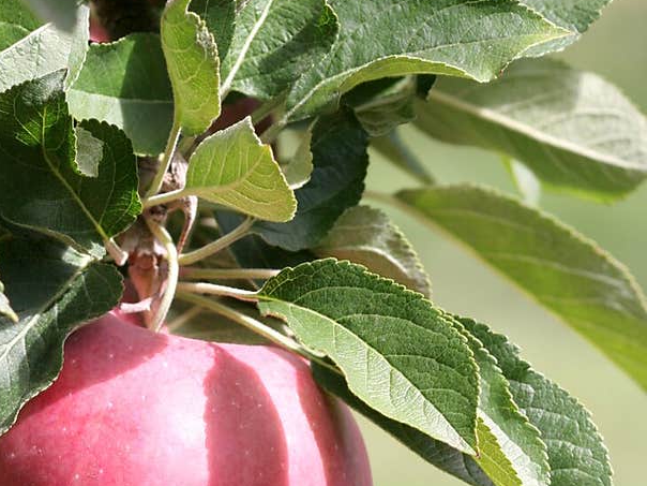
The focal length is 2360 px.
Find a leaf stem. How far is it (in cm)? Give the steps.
Position in the image: (245, 322)
Edge pixels: (180, 291), (306, 355)
Size in pixels = √((306 - 180)² + (355 - 291)²) = 141 px
Real size ≈ 2.7 cm
Depth = focal length · real size / size in pixels = 2360 · 2.7 / 141 = 45.2 cm
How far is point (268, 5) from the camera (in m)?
0.430
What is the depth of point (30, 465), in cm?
41.8
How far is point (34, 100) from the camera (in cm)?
40.4
